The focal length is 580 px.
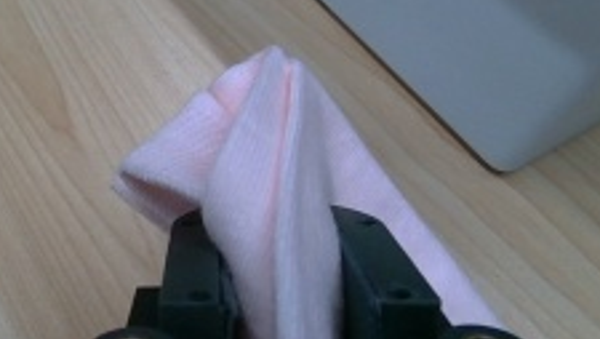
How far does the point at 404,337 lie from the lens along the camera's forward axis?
0.239ft

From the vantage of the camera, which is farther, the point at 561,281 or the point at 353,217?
the point at 561,281

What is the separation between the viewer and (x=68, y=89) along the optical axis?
0.179 m

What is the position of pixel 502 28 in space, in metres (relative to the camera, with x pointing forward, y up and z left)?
(0.174, 0.039, -0.056)

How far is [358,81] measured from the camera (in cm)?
21.0

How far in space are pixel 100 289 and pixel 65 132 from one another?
5.3 centimetres

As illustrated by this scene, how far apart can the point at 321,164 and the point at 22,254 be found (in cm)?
9.0

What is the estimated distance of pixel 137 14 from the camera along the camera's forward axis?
8.11 inches

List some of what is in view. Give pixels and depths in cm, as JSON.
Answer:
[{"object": "small pink cloth", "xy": [289, 161], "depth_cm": 9.1}]

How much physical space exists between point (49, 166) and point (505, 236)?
138 mm

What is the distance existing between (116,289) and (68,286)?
12 mm

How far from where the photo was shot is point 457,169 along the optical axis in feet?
0.645

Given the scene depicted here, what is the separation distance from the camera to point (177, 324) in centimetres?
7.0

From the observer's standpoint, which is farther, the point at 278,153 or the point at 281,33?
the point at 281,33

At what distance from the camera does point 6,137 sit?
164 millimetres

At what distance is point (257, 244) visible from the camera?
3.30 inches

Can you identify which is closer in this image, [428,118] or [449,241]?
[449,241]

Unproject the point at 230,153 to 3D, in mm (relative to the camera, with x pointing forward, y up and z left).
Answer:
(90, 2, 11)
